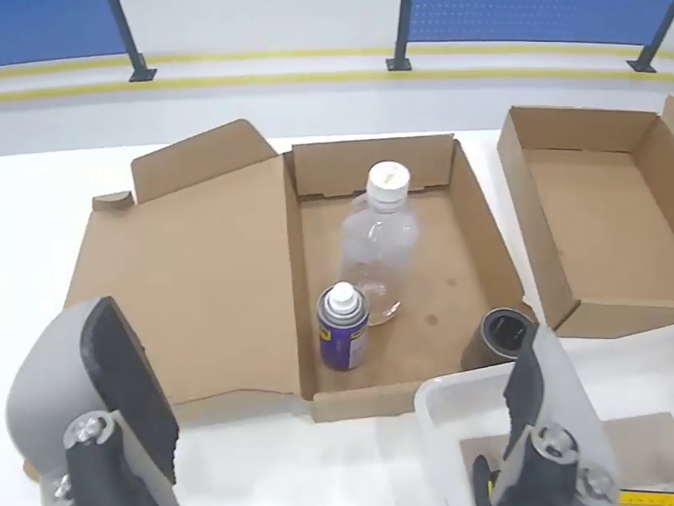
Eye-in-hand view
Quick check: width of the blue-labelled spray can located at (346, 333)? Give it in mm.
About 41 mm.
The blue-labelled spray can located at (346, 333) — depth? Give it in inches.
It's 13 in away.
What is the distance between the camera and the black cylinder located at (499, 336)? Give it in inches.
Approximately 14 in.
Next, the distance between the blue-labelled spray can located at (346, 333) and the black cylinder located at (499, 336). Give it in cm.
They're about 14 cm apart.
